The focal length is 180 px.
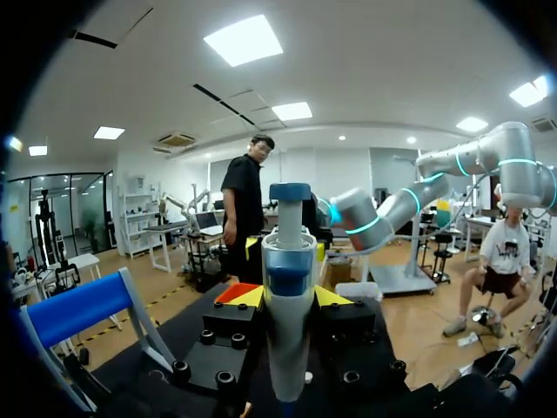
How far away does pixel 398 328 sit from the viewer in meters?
1.200

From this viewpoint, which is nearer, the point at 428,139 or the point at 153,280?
the point at 153,280

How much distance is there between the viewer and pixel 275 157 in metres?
5.410

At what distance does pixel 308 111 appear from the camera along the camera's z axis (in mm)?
2778

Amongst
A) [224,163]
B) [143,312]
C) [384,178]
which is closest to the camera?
[143,312]

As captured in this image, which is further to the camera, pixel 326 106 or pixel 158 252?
pixel 158 252

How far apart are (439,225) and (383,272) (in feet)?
3.336

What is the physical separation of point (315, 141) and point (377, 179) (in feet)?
6.818

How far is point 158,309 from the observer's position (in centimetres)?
152.2

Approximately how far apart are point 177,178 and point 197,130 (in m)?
2.391

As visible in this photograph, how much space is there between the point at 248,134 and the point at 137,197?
3198 millimetres

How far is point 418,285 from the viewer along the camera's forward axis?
66.52 inches

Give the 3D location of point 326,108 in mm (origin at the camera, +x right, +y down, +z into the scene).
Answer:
(672, -1856, 2698)

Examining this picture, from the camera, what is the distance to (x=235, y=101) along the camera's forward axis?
2286mm

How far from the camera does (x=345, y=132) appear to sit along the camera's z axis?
143.66 inches

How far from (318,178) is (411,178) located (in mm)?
2826

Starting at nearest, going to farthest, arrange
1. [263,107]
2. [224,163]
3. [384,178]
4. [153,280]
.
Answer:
[153,280] → [263,107] → [384,178] → [224,163]

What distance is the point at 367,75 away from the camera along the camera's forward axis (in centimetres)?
159.3

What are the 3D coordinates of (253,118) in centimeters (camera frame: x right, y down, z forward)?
(-62.4, -184.1, 305.7)

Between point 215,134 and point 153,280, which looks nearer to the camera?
point 153,280

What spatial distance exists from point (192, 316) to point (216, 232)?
168.9 cm

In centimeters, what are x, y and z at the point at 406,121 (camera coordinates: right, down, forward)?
(236.3, -191.5, 275.1)

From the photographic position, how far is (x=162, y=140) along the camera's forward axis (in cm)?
317.4
